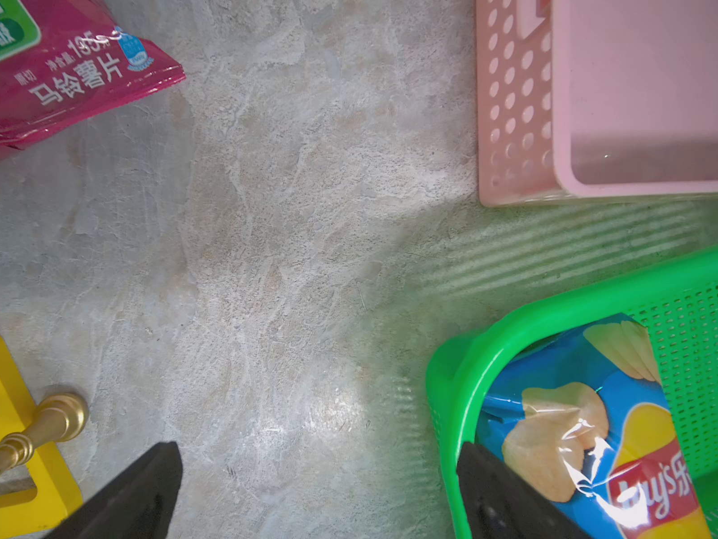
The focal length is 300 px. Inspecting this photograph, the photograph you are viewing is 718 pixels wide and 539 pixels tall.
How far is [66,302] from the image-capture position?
0.588 ft

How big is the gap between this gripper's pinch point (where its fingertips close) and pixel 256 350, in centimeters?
13.5

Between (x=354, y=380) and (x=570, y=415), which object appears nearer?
(x=570, y=415)

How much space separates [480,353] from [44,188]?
279mm

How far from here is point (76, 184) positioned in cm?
18.0

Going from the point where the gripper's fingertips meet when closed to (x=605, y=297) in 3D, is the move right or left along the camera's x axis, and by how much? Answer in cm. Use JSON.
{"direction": "right", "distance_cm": 13.0}

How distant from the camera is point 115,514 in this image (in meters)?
0.058

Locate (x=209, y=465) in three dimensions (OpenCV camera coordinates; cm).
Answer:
(-11.0, 13.4, 20.4)

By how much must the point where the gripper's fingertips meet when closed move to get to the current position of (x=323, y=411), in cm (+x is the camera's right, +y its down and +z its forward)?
(-1.6, 4.8, 13.2)

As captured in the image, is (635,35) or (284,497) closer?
(284,497)

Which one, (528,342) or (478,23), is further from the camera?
(478,23)

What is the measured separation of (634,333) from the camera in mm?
204

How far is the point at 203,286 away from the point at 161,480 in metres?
0.145

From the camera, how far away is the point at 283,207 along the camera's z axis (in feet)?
0.707

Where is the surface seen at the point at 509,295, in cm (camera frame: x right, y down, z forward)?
(11.9, 2.0, 26.0)

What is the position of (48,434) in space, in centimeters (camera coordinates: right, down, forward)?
(-18.5, 9.2, 15.5)

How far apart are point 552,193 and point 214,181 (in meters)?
0.210

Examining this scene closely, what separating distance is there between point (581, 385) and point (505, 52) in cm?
19.6

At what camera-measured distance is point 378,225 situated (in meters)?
0.233

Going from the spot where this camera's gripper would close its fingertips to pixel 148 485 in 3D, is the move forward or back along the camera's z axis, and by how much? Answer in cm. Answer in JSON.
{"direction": "back", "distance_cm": 2.3}

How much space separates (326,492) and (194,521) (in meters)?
0.098

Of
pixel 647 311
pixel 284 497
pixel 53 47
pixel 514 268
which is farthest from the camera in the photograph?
pixel 647 311

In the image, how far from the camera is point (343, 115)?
0.225 metres

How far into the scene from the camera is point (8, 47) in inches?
4.83

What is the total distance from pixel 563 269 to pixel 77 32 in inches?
13.75

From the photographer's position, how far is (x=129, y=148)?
18.8 cm

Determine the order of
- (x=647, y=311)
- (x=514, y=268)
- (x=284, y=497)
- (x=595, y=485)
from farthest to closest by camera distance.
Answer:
(x=647, y=311) → (x=514, y=268) → (x=284, y=497) → (x=595, y=485)
